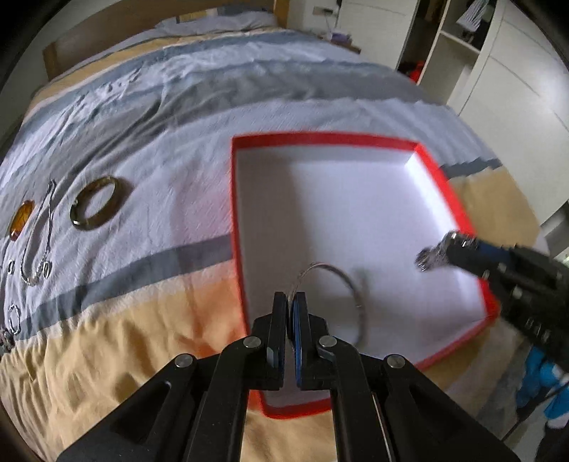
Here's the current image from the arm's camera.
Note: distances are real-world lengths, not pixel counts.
Operator: For the log: distance between point (x=386, y=152) and point (x=147, y=168)?
Robot: 10.4 inches
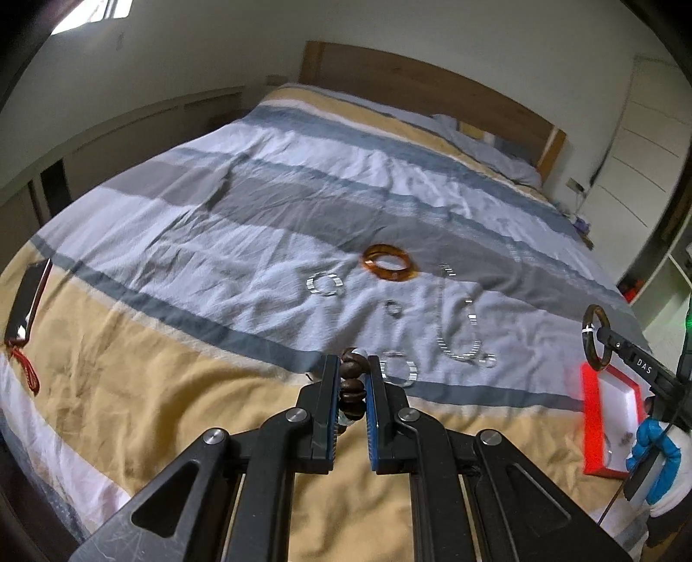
Operator: For the log: distance between point (x=241, y=204) and point (x=205, y=202)?
Robot: 2.5 inches
